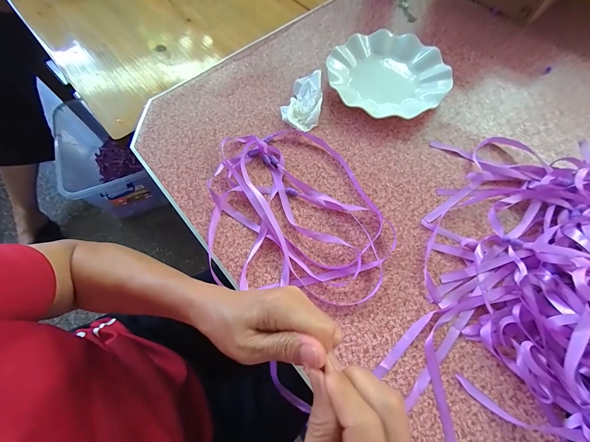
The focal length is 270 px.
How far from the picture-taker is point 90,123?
1200 millimetres

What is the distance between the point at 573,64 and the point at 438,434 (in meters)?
0.594

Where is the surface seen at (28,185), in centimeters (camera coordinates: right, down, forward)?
(-122.1, -16.1, 123.3)

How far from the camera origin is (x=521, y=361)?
0.271 m

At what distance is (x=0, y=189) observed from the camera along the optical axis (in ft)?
3.954

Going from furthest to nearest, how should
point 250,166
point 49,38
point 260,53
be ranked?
point 49,38, point 260,53, point 250,166

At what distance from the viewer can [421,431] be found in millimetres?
261

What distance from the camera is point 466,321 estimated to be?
298mm

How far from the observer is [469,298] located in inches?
11.97

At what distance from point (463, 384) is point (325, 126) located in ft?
1.184

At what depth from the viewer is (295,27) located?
0.492 metres

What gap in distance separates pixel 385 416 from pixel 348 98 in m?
0.385

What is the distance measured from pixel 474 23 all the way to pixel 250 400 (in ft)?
2.532

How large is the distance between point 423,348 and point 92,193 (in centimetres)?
108.0

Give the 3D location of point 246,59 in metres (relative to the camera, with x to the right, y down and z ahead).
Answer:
(-0.083, -0.280, 0.463)

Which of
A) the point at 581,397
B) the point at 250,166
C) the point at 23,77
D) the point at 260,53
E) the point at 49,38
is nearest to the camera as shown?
the point at 581,397

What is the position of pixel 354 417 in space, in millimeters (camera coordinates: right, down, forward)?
(34, 114, 156)

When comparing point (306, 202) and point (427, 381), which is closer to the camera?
point (427, 381)

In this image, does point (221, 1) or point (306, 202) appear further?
point (221, 1)

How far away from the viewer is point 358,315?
304 millimetres

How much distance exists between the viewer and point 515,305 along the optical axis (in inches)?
11.70

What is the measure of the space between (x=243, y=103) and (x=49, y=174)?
50.94 inches

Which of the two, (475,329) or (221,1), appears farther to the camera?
(221,1)
